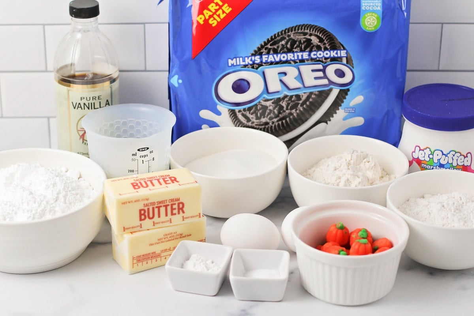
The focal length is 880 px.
<question>Range to the small square white dish near (199,273) in cm?</question>
<answer>79.0</answer>
<question>how far away is the small square white dish near (199,273) from the stick of butter near (152,200)
Report lengths in cm.</question>
<answer>8.2</answer>
<question>How far off is the white egg near (249,232) from whoever took this picture in cm?</question>
<answer>84.0</answer>
<question>Would the bowl of flour near (343,169) be more than 65 centimetres from the camera in this shot? (Y/N)</question>
<answer>Y</answer>
